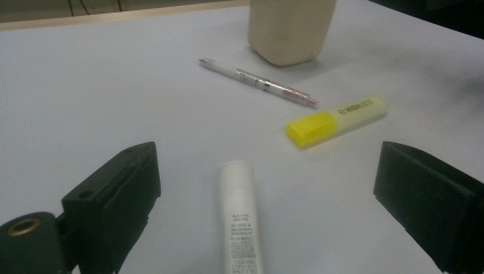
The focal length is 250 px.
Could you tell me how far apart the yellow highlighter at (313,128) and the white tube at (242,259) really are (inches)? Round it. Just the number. 5
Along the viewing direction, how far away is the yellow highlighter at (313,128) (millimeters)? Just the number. 213
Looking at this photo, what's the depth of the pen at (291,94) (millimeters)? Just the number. 258
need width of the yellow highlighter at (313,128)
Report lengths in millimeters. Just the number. 24
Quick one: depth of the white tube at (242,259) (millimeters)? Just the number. 123
